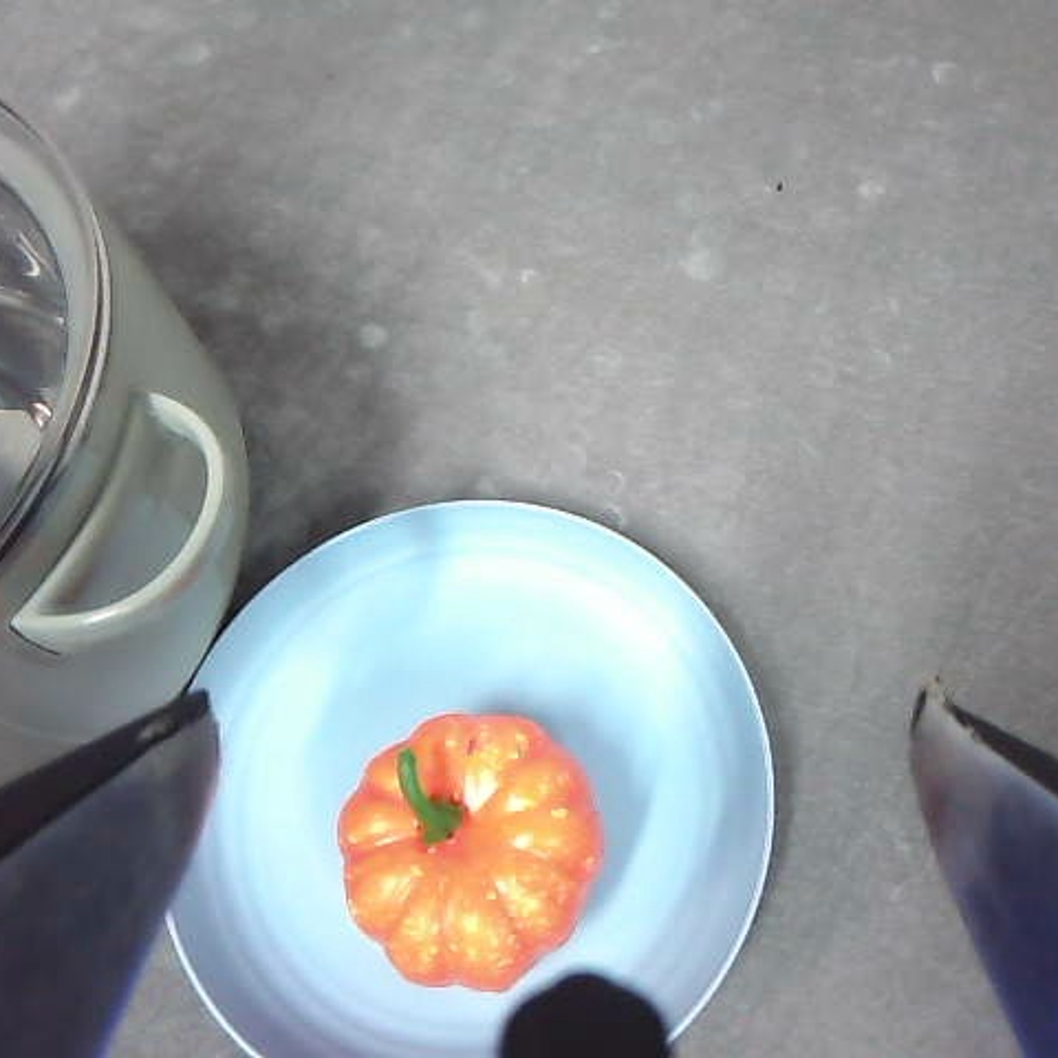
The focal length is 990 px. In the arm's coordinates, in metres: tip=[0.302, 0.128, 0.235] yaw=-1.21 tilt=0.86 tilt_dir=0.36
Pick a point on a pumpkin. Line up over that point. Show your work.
Pumpkin: pixel (470, 849)
Where the gripper would land: (560, 894)
Error right in the picture ≈ -0.025 m
Error up in the picture ≈ 0.012 m
Picture right, in the arm's axes = (cos(yaw), sin(yaw)) = (cos(-1.21), sin(-1.21)) = (0.353, -0.936)
Picture up, in the arm's axes = (-sin(yaw), cos(yaw)) = (0.936, 0.353)
Move = error right · picture right + error up · picture up = -0.025 · (0.353, -0.936) + 0.012 · (0.936, 0.353) = (0.002, 0.028) m
New position = tip + move = (0.302, 0.128) + (0.002, 0.028) = (0.304, 0.156) m
Distance to move = √(0.002² + 0.028²) = 0.028 m
Lined up to begin with (within 0.02 m)? 0.028 ≥ 0.02, so no
